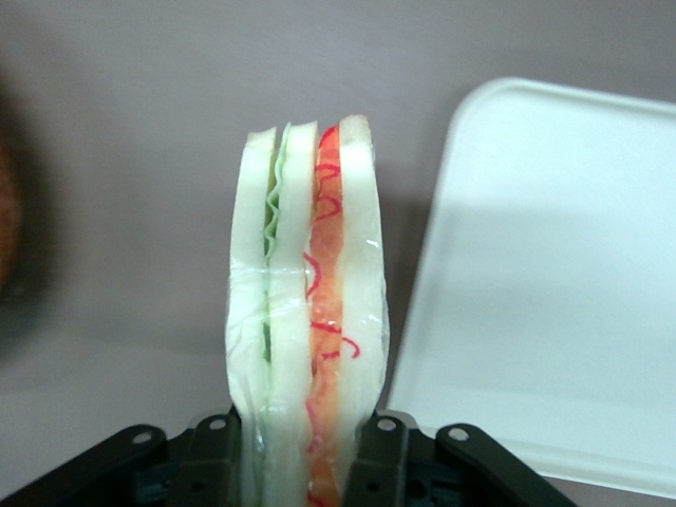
The surface at x=257, y=163 appears at a camera distance of 6 inches.
A straight line from the cream tray near x=549, y=275 to the sandwich near x=307, y=318 would be 8 inches long.
The Euclidean distance from the surface at x=619, y=361 to the surface at x=257, y=163 measures 11 inches.
